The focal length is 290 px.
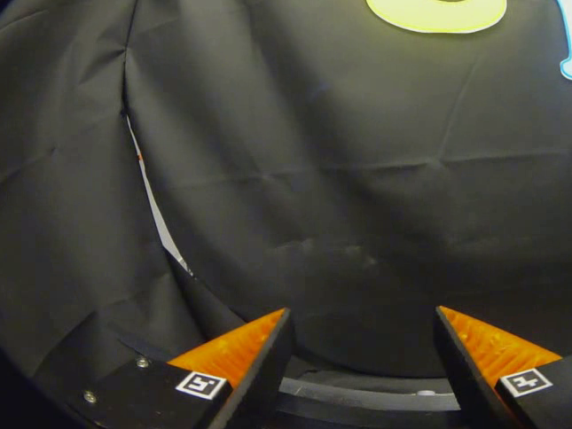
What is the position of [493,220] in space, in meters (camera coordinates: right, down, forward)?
(0.410, 0.020, 0.475)

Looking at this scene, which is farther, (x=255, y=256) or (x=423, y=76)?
(x=255, y=256)

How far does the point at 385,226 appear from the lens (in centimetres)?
55.0

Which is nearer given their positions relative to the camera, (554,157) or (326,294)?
(554,157)

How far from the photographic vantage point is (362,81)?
1.436ft

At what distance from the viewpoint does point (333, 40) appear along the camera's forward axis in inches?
16.33

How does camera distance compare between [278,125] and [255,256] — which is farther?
[255,256]

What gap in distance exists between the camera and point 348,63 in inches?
16.87

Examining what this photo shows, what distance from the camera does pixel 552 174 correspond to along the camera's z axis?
1.277 feet

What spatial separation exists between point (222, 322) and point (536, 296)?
835 mm

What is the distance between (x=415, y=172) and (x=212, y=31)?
492 mm

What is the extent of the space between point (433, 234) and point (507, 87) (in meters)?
0.369

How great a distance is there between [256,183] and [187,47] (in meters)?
0.334

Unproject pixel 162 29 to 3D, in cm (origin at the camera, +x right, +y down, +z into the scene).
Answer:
(-28.1, -39.0, 42.0)

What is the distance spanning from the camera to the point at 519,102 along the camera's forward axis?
36.2cm

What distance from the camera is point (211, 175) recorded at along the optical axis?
0.550 meters

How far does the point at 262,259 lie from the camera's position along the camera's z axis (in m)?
0.629
